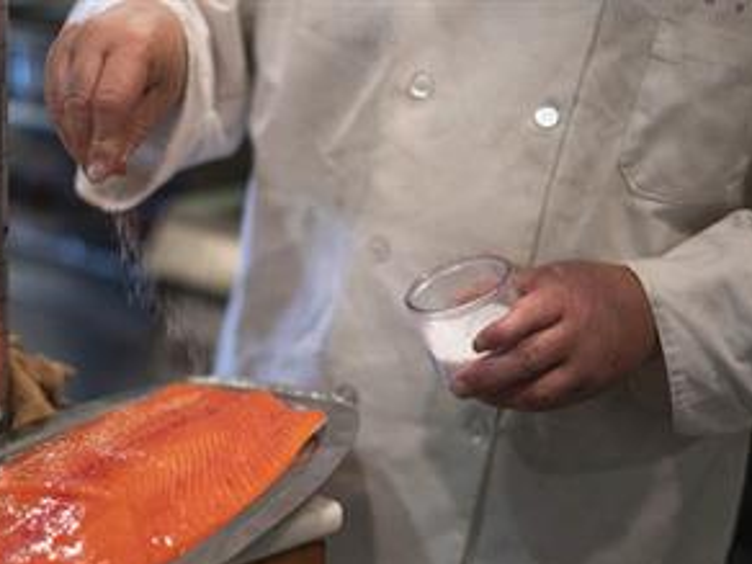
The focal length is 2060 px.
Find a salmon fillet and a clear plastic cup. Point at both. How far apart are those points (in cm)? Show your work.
Salmon fillet: pixel (52, 534), depth ≈ 114.3 cm
Clear plastic cup: pixel (459, 307), depth ≈ 125.5 cm
Difference across the image ≈ 27.3 cm
Depth difference = 125.5 − 114.3 = 11.2 cm
Straight-line distance = √(difference across the image² + depth difference²) = √(27.3² + 11.2²) = 29.5 cm
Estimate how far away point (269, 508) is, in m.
1.17
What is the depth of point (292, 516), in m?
1.17
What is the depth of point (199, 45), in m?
1.45
